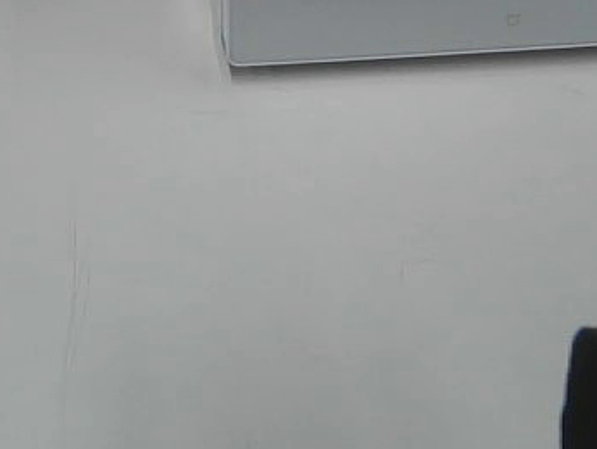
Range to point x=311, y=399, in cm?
Close to 40.8 centimeters.

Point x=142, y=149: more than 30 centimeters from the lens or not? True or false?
True

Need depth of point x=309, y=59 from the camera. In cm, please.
It's about 52.6 centimeters away.

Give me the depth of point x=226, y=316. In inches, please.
Close to 17.1 inches.

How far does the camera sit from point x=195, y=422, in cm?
Maybe 39.8 centimeters.

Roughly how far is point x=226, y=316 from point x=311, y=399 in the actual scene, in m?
Approximately 0.061 meters.

